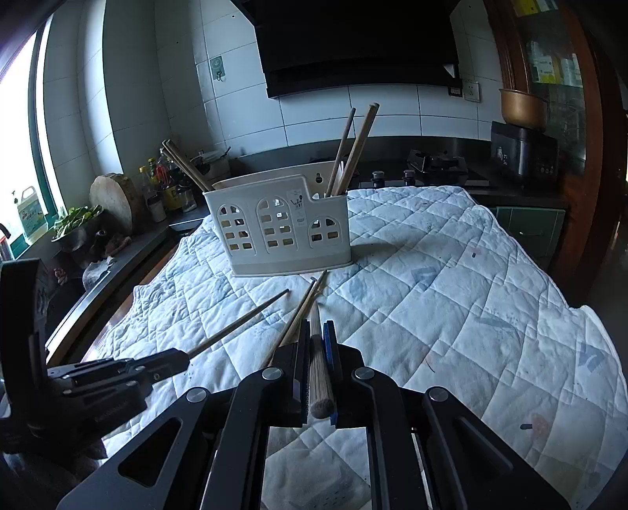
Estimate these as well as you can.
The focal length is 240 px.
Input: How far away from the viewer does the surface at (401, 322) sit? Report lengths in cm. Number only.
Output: 25.0
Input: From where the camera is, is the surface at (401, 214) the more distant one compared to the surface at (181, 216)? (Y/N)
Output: N
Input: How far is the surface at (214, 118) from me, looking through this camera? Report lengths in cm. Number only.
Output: 101.0
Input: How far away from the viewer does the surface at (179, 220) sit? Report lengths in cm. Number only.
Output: 79.8
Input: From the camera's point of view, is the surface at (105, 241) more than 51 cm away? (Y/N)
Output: Y
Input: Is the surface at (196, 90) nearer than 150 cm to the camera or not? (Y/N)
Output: Y
